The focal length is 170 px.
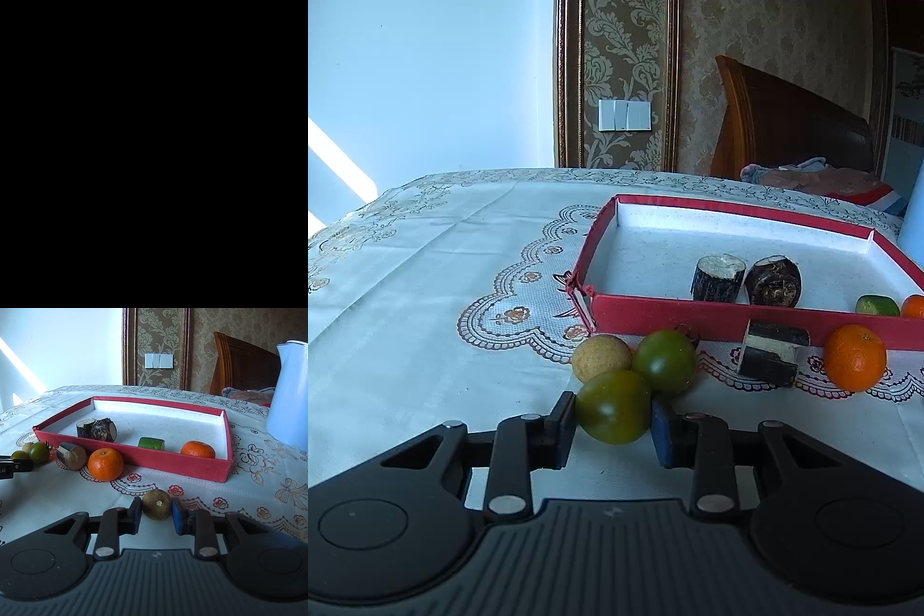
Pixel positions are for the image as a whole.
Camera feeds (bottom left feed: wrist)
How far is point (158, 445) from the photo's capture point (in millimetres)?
218

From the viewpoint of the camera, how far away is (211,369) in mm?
1106

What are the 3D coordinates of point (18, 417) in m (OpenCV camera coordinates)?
(-0.425, -0.137, 0.420)

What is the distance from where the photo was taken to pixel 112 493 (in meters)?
0.19

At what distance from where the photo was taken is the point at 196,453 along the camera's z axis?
0.675ft

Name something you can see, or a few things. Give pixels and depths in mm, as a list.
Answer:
- brownish fruit [156,504]: 132 mm
- red tray [178,466]: 209 mm

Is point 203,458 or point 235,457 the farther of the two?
point 235,457

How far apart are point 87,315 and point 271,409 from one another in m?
0.99

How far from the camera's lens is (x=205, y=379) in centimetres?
113.3

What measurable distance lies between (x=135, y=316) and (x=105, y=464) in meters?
0.94

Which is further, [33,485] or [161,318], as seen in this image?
[161,318]

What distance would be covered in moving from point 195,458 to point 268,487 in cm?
11.2

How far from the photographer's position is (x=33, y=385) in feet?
2.55

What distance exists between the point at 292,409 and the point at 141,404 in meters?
0.33

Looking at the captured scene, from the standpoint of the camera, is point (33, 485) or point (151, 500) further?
point (33, 485)

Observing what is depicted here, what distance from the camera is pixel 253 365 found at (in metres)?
1.09

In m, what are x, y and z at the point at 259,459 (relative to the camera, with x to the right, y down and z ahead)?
(0.171, -0.003, 0.248)

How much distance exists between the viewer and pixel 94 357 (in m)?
0.82
